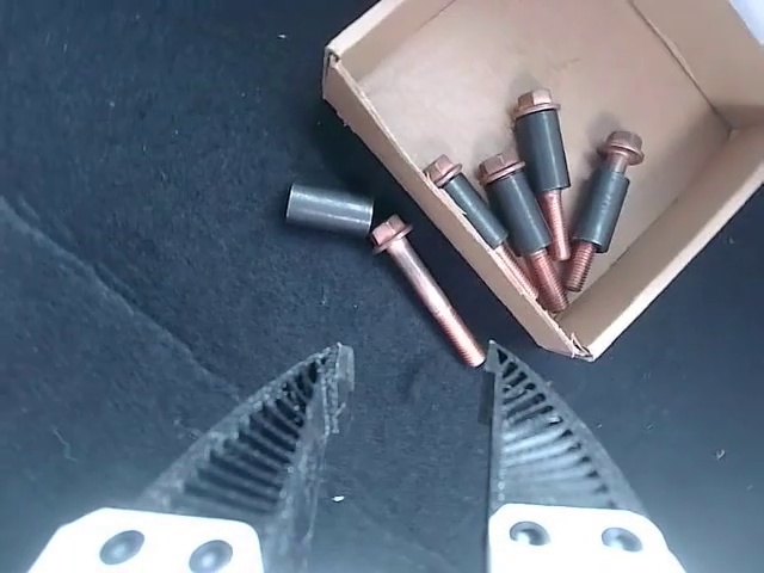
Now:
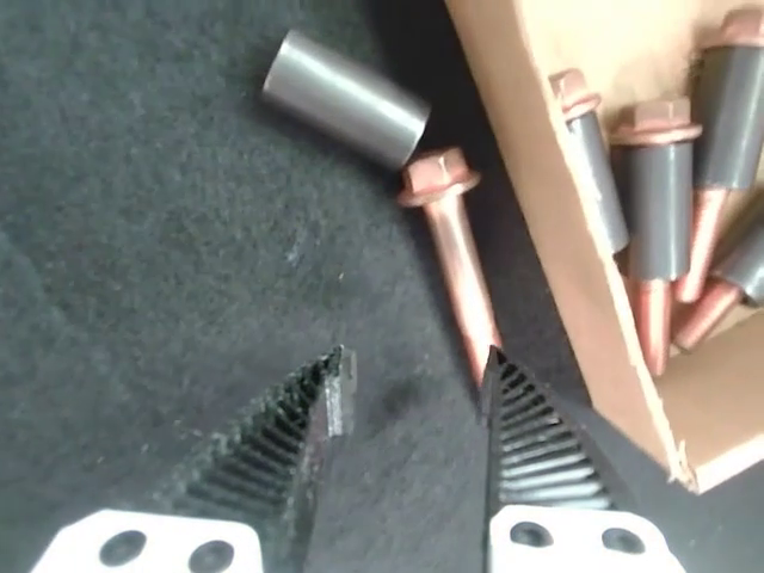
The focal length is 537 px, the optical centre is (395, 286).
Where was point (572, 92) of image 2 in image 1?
[444, 167]
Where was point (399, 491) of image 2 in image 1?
[432, 433]
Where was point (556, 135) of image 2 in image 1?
[436, 195]
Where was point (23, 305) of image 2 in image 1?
[186, 370]
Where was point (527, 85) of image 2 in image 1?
[413, 172]
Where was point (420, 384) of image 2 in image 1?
[423, 359]
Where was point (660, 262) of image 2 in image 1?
[533, 241]
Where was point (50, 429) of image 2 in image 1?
hidden
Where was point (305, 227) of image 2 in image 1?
[327, 284]
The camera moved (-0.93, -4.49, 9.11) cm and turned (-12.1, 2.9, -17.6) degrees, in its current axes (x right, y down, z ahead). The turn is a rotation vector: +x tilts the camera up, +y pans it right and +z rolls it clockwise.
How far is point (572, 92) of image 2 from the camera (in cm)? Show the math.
In image 1: (444, 167)
Lens distortion: small
Corrected for the turn = (444, 167) rotated by (12.1, -2.9, 17.6) degrees = (473, 61)
Shift in x = 473 - 572 = -99 px
Pixels from centre = 473 - 395 = 78 px
Depth = (focal length · move right - pixels from centre · move ahead) / shift = (537 · (-0.93) - 78 · 9.11) / (-99) = (-499.41 - 710.58) / (-99) = -1209.99 / (-99) = 12.2 cm
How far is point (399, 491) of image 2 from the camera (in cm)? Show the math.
In image 1: (432, 433)
Lens distortion: small
Corrected for the turn = (432, 433) rotated by (12.1, -2.9, 17.6) degrees = (377, 318)
Shift in y = 318 - 491 = -173 px
Pixels from centre = 318 - 286 = 32 px
Depth = (focal length · move down - pixels from centre · move ahead) / shift = (537 · (-4.49) - 32 · 9.11) / (-173) = (-2411.13 - 291.52) / (-173) = -2702.65 / (-173) = 15.6 cm
